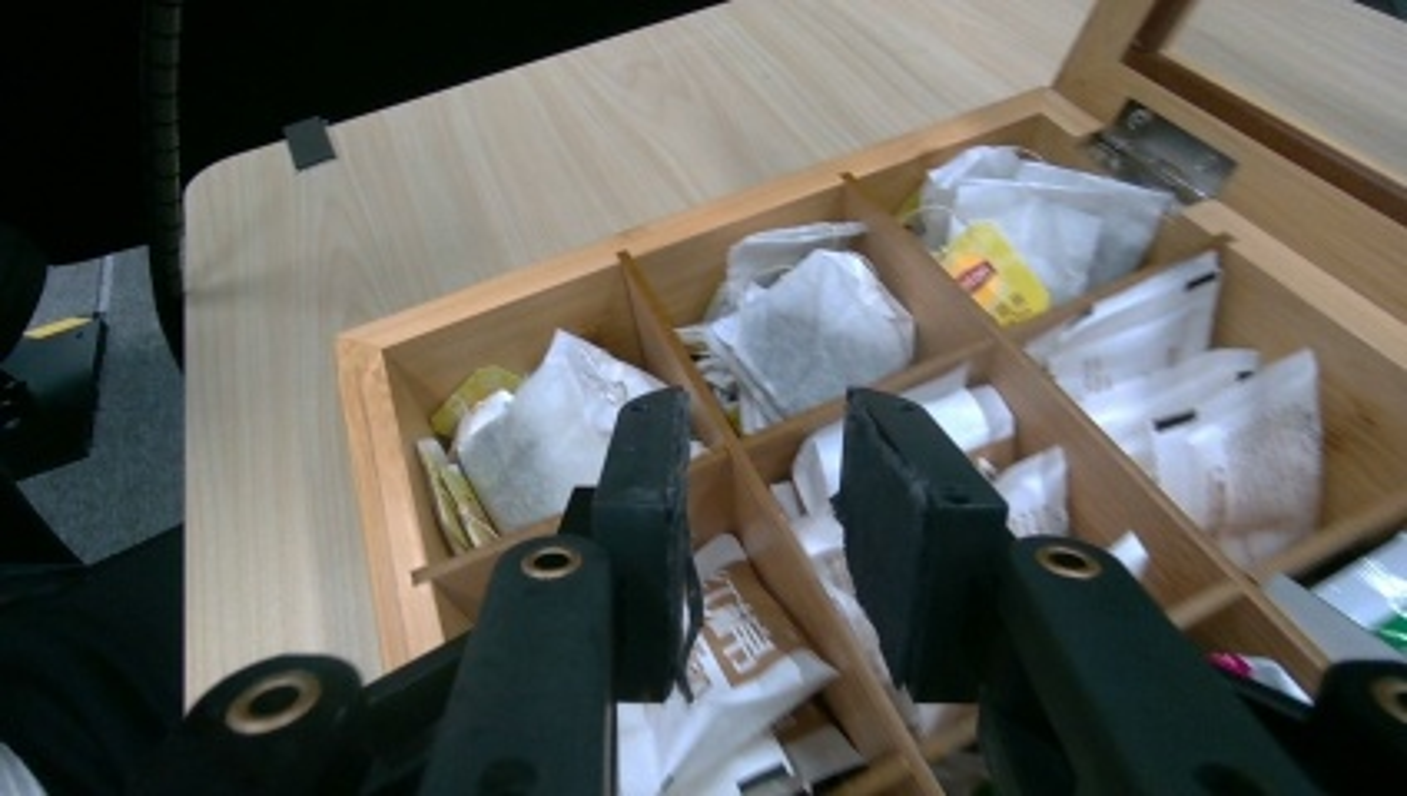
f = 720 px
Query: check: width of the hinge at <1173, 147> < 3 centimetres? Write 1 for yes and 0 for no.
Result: 1
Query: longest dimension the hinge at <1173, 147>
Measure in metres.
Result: Somewhere around 0.03 metres.
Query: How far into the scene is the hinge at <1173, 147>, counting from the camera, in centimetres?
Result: Estimated at 20 centimetres.
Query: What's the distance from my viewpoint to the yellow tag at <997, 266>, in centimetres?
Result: That's 20 centimetres.
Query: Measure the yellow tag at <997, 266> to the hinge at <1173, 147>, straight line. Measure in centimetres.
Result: Estimated: 6 centimetres.
